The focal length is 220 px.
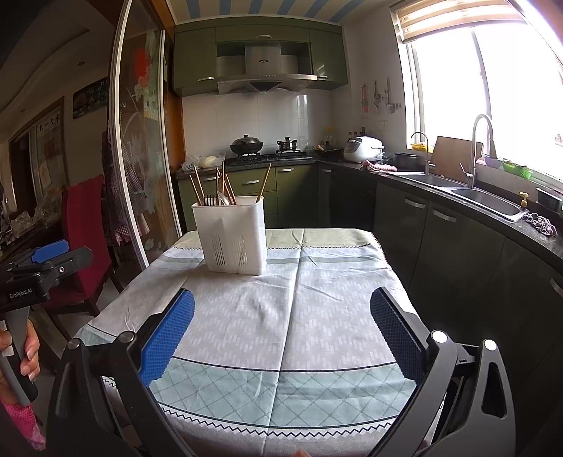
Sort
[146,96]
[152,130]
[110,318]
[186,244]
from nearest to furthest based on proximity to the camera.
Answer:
[110,318] < [186,244] < [146,96] < [152,130]

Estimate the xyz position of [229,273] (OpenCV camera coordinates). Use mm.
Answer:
(-111, 92, 466)

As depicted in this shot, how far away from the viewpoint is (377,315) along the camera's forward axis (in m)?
0.102

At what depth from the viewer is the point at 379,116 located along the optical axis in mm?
1612

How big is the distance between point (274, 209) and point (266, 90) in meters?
1.260

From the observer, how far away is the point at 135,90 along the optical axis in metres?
0.817

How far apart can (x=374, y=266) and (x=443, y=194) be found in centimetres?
58.1

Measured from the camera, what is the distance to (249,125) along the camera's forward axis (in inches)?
83.97

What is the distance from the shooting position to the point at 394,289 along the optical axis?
0.368 metres

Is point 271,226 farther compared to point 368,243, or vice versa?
point 271,226

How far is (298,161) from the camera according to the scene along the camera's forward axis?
1.865m

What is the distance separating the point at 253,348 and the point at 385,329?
9.66 inches

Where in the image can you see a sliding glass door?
[141,141]

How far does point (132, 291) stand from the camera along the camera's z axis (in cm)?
40.1

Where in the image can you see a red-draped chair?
[84, 225]

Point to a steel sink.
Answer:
(489, 204)

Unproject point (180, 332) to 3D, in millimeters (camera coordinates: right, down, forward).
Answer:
(-50, 50, 92)

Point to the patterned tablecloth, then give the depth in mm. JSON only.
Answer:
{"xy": [299, 316], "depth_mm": 338}

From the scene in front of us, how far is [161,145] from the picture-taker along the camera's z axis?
138.5 cm

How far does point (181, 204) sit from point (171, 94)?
111.5cm

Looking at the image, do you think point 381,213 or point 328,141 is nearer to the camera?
point 381,213
